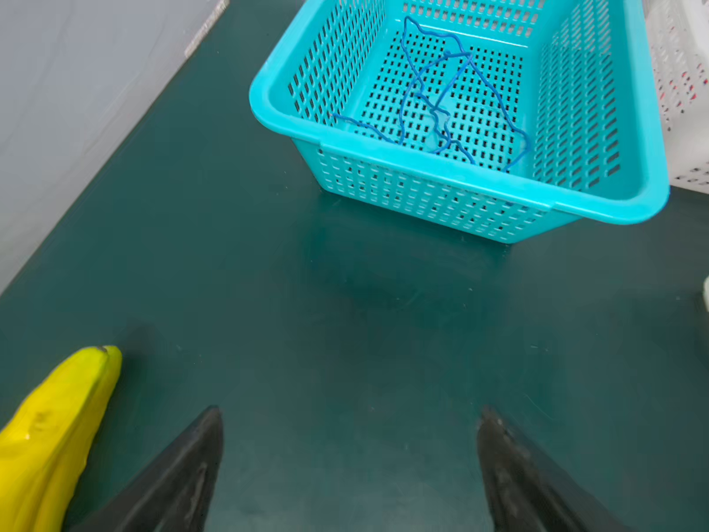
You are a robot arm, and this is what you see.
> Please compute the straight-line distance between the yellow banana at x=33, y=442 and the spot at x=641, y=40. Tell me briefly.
Close to 47.0 cm.
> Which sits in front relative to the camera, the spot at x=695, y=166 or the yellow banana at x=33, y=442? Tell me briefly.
The yellow banana at x=33, y=442 is nearer.
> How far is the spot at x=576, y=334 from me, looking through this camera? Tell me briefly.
I'd estimate 24.6 cm.
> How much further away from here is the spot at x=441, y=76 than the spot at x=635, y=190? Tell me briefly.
Just about 18.2 cm.
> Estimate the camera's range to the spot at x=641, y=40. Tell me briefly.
Maybe 22.7 cm.
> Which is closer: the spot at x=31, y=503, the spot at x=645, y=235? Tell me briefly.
The spot at x=31, y=503 is in front.
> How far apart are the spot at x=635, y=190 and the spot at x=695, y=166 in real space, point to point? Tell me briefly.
Approximately 15.9 cm.
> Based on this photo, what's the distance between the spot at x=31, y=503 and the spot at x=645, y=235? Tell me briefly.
It comes to 48.4 cm.
